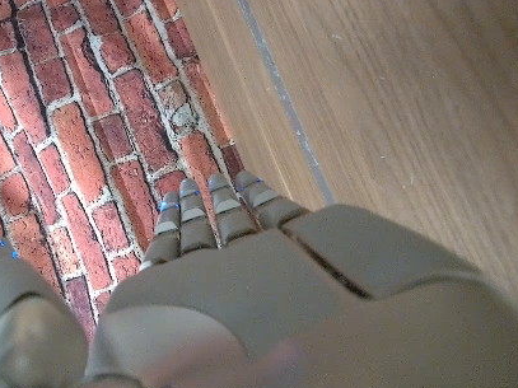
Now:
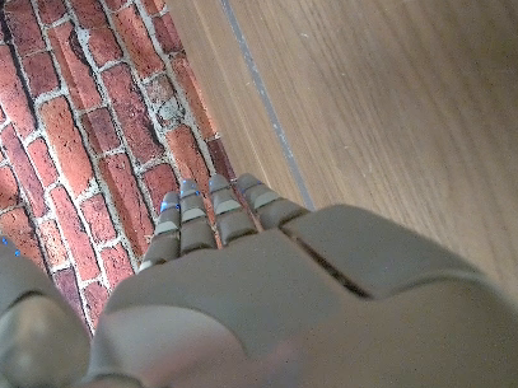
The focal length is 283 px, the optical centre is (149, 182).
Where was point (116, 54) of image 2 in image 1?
[128, 60]
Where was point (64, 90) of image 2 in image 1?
[76, 97]
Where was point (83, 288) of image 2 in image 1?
[94, 297]
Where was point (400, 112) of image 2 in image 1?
[453, 119]
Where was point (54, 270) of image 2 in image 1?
[64, 278]
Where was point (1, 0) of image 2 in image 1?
[15, 8]
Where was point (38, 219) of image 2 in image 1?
[50, 227]
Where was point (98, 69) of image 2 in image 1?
[111, 75]
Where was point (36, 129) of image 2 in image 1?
[48, 135]
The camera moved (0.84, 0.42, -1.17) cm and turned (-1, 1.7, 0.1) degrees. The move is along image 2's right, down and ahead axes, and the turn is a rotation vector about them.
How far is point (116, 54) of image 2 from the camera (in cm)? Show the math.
In image 1: (128, 60)
Lens distortion: small, but non-square pixels can throw off triangulation
Estimated depth ≈ 58.1 cm
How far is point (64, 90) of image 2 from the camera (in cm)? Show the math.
In image 1: (76, 97)
Lens distortion: small, but non-square pixels can throw off triangulation
Estimated depth ≈ 56.8 cm
